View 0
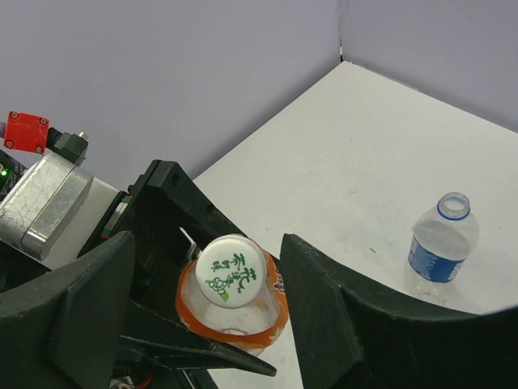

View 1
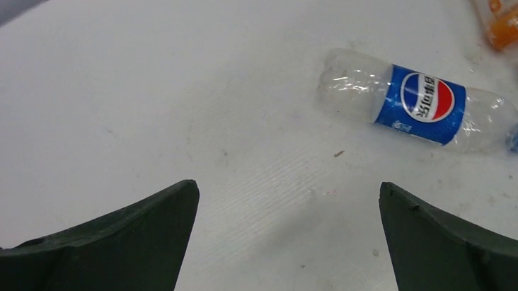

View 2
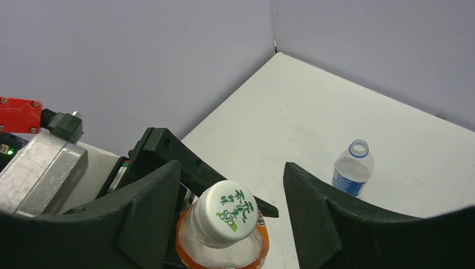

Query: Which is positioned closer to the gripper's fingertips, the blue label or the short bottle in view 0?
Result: the short bottle
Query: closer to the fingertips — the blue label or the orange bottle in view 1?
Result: the blue label
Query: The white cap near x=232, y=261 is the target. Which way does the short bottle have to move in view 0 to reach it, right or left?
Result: left
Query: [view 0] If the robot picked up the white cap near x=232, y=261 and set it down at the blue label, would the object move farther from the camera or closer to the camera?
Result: farther
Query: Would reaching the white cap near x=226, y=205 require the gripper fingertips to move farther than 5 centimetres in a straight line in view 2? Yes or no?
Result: no
